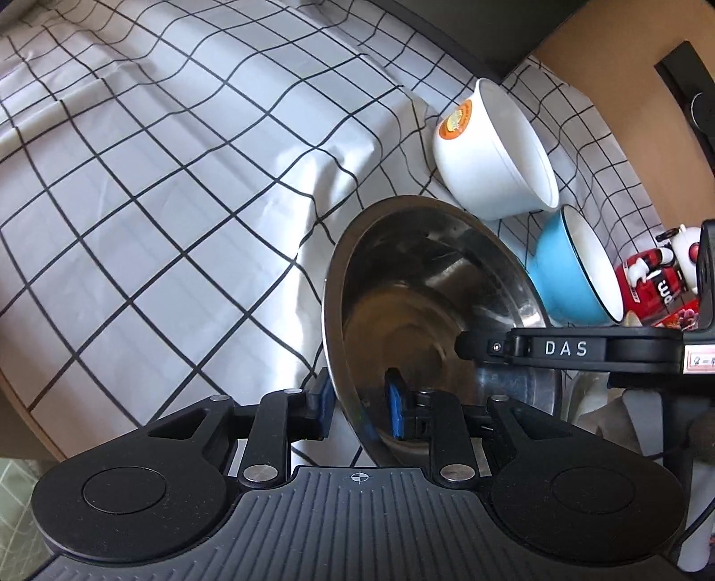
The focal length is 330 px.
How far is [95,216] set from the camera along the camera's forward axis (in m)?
0.139

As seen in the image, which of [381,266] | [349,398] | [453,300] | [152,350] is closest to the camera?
[349,398]

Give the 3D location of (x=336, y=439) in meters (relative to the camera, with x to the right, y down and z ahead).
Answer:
(-0.012, 0.073, 0.158)

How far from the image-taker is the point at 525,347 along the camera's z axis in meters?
0.163

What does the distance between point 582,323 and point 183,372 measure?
345 mm

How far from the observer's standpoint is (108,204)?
0.145 m

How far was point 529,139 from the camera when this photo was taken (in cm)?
31.9

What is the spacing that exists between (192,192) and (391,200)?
0.117m

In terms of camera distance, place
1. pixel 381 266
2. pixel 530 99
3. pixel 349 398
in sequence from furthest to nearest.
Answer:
pixel 530 99 → pixel 381 266 → pixel 349 398

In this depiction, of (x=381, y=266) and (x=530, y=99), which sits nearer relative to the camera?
(x=381, y=266)

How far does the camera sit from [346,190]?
0.712 ft

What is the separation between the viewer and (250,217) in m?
0.190

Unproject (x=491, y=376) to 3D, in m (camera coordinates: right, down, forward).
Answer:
(0.085, 0.053, 0.201)

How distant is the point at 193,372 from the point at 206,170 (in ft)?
0.412

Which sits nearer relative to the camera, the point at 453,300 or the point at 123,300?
the point at 123,300

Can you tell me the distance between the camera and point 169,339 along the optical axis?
141mm

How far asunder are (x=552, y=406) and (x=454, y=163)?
0.219 m

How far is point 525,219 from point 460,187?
16.4 cm

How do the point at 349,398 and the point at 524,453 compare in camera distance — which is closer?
the point at 524,453

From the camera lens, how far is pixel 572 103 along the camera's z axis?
0.341m

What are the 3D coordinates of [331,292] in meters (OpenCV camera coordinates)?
(-0.011, -0.001, 0.129)

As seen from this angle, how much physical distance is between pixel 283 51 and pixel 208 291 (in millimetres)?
213

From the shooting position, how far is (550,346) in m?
0.147
